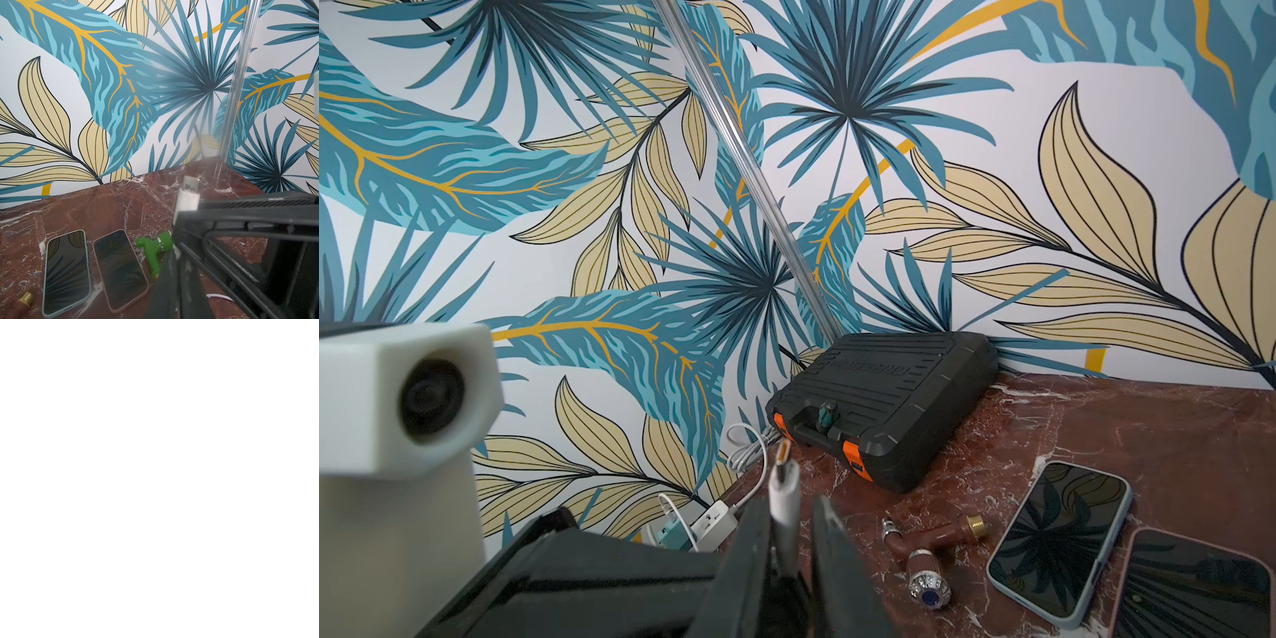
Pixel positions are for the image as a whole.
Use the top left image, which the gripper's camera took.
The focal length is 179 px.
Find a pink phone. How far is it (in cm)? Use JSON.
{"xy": [120, 268], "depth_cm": 35.9}
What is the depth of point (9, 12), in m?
0.34
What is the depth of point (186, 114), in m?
0.67
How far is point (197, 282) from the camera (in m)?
0.07
